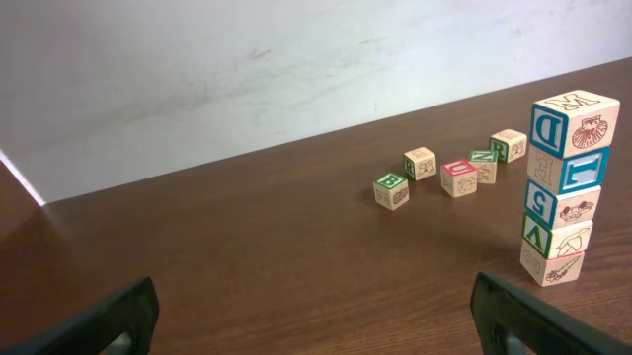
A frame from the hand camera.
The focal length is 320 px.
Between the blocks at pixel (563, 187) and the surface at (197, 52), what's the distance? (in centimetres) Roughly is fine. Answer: 54 centimetres
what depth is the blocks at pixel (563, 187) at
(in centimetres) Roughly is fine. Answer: 21 centimetres
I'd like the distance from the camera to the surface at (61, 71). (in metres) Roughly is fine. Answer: 0.54 metres
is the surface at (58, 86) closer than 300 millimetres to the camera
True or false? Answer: false
